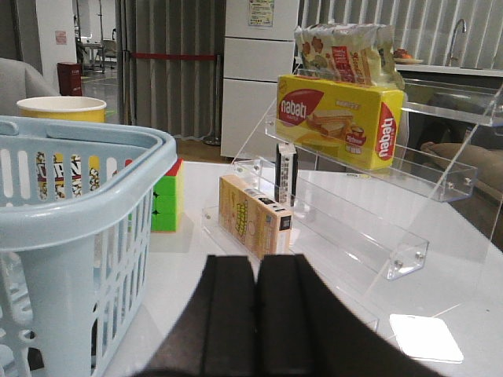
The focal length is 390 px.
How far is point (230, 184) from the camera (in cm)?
54.9
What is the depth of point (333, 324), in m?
0.080
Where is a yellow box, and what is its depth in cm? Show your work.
Position in the image: (348, 122)
Endpoints: (331, 156), (341, 84)
Span in the image = √((341 − 331)² + (156 − 84)²) = 73 px
Real span ≈ 9.0 cm
Depth = focal length × real span ÷ span in the image = 390 × 9.0 ÷ 73 = 48.1 cm
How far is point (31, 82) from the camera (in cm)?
157.8
